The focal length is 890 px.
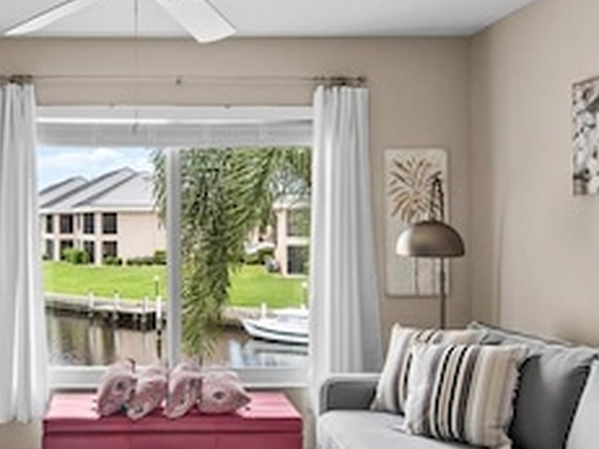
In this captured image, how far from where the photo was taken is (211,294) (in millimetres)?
5326

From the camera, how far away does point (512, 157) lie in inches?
193

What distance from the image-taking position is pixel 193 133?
513 centimetres

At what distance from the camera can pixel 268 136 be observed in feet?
17.1

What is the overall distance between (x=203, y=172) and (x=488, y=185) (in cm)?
160

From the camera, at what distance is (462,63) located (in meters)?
5.40

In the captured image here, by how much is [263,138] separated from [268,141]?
34mm

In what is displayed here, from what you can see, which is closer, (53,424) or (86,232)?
(53,424)

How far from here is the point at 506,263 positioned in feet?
16.5

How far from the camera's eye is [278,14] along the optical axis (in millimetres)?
4552

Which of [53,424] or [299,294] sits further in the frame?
[299,294]

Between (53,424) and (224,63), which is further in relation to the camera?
(224,63)

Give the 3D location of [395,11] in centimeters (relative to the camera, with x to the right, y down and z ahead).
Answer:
(46, -109, 463)

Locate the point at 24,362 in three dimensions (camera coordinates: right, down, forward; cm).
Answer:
(-154, 77, 481)

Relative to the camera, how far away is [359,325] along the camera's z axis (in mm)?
5158

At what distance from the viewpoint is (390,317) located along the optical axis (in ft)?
17.4

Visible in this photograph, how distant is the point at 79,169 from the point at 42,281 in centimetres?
70

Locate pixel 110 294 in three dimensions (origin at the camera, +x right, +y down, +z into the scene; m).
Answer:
(-1.15, 0.42, 5.24)

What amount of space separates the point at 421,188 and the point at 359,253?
1.77 ft

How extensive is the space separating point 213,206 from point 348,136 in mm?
885

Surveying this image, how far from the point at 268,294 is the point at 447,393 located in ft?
5.69
